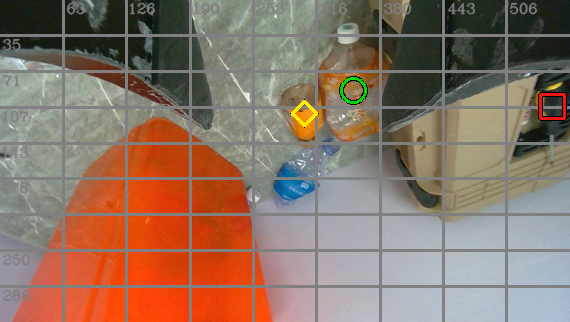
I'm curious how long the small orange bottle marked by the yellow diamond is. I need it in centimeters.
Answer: 11.8 centimeters
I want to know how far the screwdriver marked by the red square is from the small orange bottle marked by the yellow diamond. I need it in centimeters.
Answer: 30.6 centimeters
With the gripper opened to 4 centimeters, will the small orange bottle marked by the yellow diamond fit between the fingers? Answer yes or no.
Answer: no
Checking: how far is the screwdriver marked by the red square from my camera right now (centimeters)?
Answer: 32.3 centimeters
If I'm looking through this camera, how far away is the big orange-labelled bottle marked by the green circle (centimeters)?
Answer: 43.9 centimeters
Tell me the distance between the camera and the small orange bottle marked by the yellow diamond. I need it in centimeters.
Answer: 46.4 centimeters
